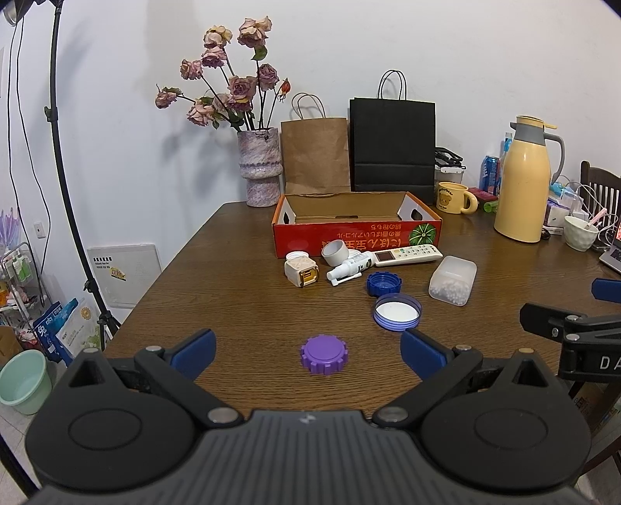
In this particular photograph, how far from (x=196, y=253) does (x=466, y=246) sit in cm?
59.2

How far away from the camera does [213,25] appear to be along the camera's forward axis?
2.251ft

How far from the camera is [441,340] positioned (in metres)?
0.33

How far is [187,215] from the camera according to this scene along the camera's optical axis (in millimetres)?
1007

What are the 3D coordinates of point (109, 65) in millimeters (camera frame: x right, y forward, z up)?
(-758, 715, 738)

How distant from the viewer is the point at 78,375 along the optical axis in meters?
0.06

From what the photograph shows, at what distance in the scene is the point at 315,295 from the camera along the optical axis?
0.44 metres

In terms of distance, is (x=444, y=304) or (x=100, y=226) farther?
(x=100, y=226)

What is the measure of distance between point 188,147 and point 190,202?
20.6cm

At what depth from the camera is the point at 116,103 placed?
794 millimetres

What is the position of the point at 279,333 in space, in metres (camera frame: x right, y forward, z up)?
(-0.038, 0.364, -0.096)

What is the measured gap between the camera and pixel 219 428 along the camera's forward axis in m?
0.05

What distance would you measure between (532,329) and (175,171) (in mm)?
1068

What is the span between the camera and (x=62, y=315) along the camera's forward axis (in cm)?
108.3

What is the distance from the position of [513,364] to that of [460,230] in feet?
2.19

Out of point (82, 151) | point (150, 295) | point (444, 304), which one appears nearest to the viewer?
point (444, 304)

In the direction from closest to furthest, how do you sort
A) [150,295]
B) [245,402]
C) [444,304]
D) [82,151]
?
1. [245,402]
2. [444,304]
3. [150,295]
4. [82,151]

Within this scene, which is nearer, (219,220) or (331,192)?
(219,220)

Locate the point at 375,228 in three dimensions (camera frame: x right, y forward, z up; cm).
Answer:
(12.2, 52.1, 5.7)

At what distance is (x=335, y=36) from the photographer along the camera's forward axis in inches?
28.02

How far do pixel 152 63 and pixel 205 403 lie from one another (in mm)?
1118

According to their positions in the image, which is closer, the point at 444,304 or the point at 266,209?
the point at 444,304

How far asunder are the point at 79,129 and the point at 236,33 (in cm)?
74.8
